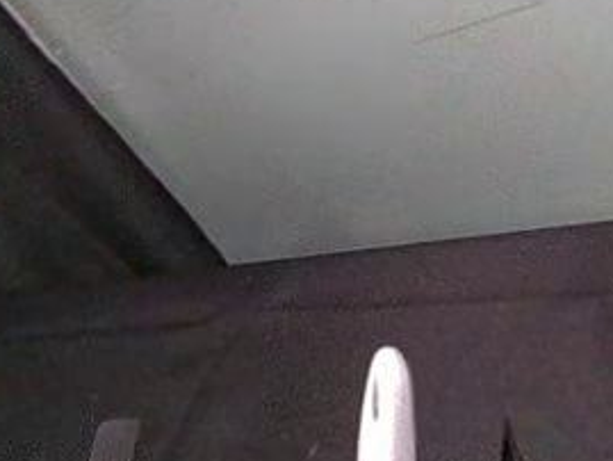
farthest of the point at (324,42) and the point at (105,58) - the point at (105,58)
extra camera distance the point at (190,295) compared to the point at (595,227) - 0.157m
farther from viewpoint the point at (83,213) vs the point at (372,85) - the point at (83,213)
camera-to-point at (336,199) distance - 0.980m
